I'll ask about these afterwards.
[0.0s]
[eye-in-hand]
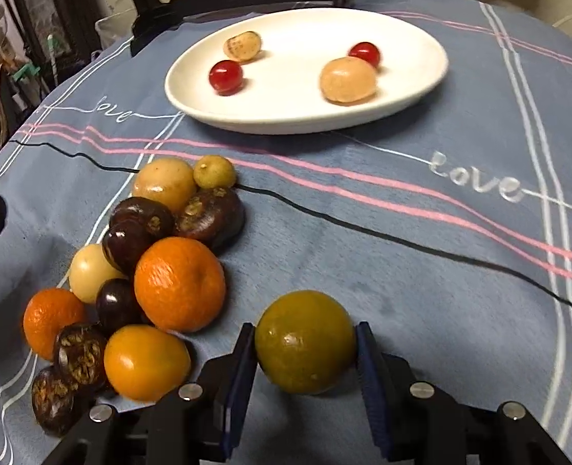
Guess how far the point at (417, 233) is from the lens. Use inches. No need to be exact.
6 inches
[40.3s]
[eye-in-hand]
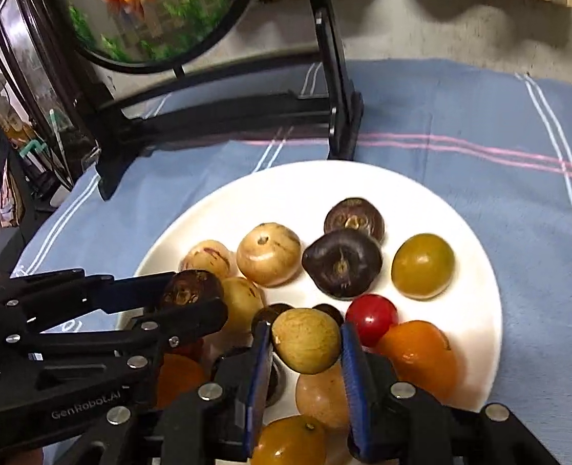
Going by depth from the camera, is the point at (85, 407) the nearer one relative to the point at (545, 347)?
yes
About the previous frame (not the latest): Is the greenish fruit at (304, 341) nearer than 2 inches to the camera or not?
no
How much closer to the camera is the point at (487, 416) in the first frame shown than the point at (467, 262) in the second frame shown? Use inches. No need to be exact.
4 inches
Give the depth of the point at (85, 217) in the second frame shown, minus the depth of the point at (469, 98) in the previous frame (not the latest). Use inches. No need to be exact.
7 inches
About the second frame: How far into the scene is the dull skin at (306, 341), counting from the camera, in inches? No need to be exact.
4 inches
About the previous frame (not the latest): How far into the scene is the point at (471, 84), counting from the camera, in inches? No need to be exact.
9 inches
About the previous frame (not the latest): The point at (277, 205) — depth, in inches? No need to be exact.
7 inches
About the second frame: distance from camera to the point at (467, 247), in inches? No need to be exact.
7 inches
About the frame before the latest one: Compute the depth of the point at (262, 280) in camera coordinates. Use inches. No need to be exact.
7 inches
